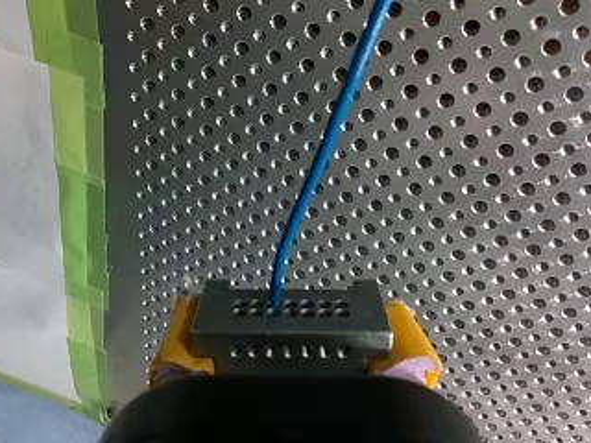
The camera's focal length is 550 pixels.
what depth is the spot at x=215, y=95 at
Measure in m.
I'd say 0.351 metres.
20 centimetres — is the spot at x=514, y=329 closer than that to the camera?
No
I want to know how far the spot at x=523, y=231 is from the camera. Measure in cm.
34.7 centimetres or so.
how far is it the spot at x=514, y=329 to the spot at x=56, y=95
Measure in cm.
It comes to 36.0 centimetres.
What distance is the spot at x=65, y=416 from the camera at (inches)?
Roughly 27.0 inches from the viewpoint.
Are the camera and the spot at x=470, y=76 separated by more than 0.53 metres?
No
